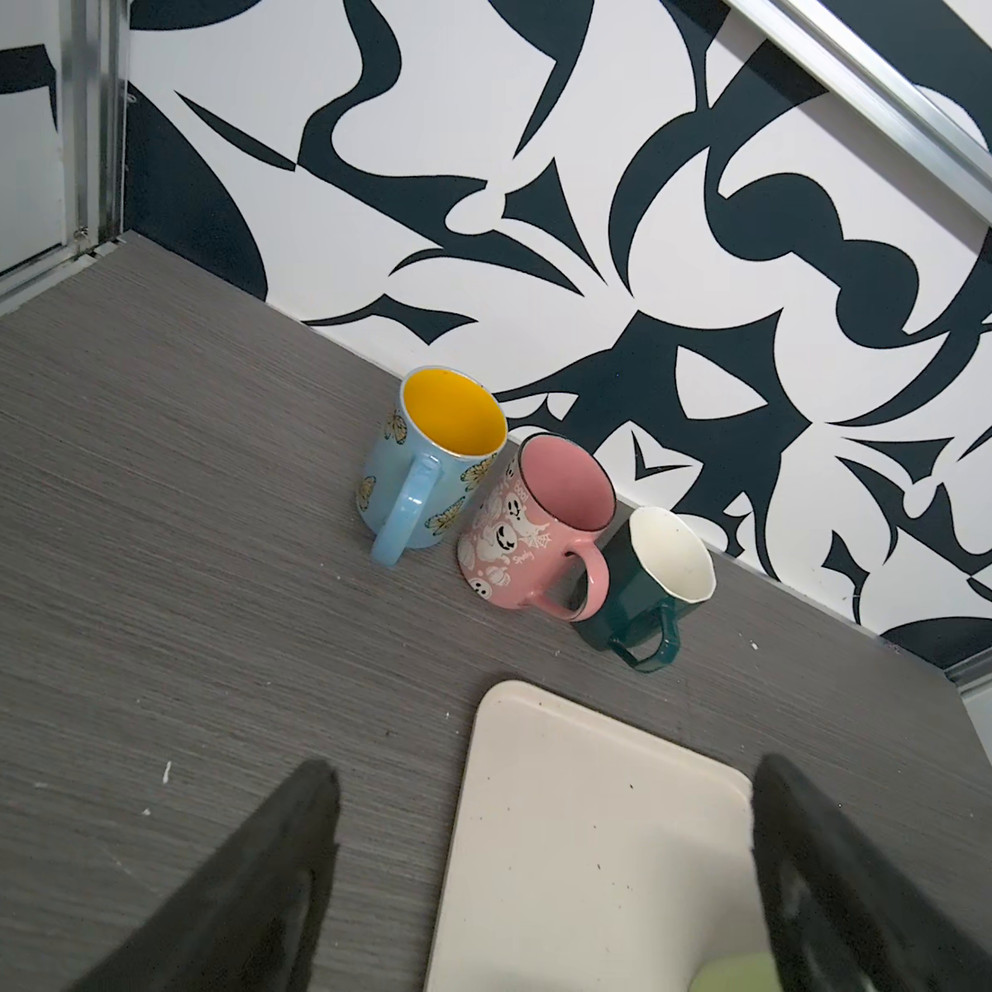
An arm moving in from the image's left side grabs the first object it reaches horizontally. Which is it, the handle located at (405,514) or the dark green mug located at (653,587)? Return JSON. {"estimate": "the handle"}
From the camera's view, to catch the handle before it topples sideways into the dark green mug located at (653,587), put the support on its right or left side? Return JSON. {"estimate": "right"}
